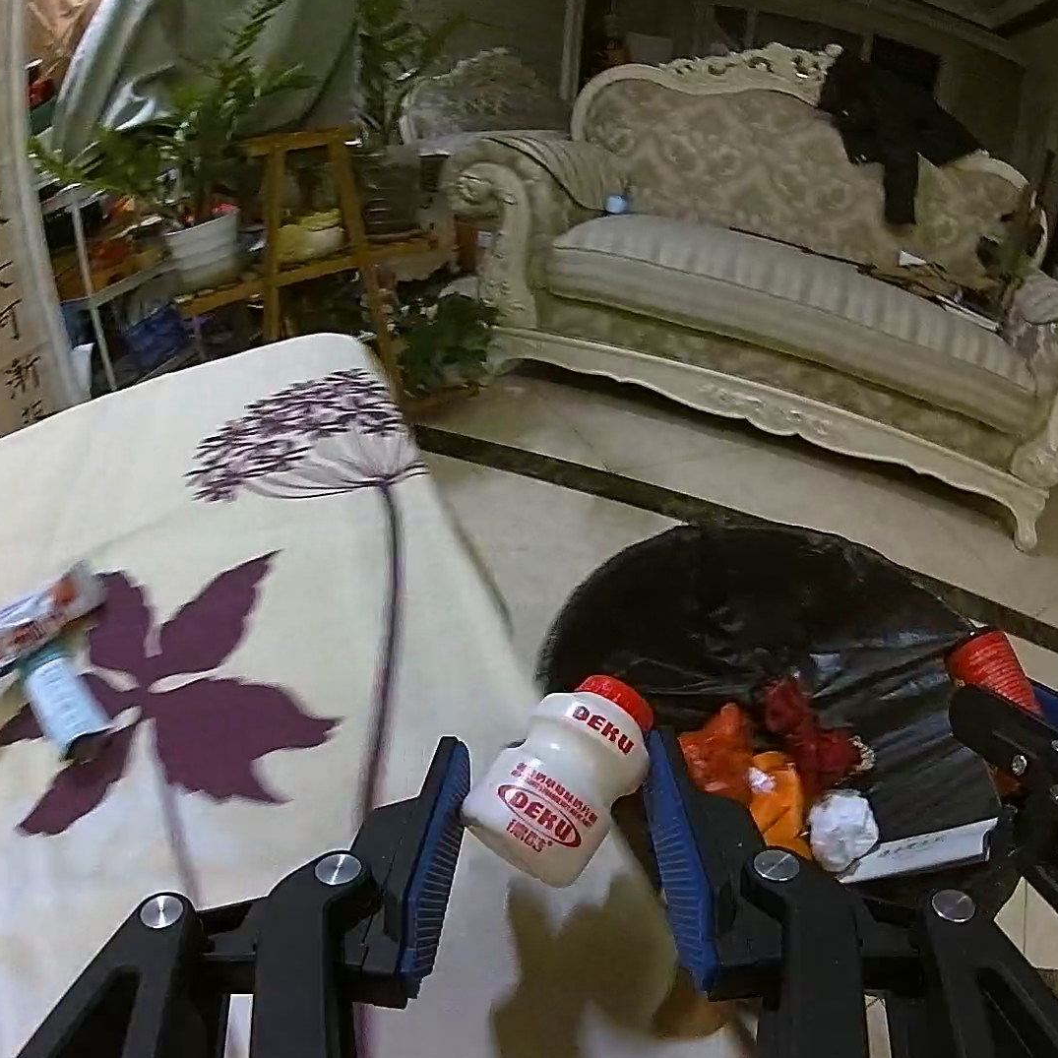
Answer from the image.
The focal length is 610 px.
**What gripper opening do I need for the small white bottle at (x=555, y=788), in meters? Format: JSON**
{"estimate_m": 0.021}

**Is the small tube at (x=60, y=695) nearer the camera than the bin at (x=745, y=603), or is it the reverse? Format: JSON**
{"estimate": "small tube"}

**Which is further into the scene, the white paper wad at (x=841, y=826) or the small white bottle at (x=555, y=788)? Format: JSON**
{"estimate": "white paper wad"}

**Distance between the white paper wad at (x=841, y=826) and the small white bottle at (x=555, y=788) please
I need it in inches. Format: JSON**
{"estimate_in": 9.7}

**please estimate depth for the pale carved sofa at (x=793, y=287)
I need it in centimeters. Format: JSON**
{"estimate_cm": 116.0}

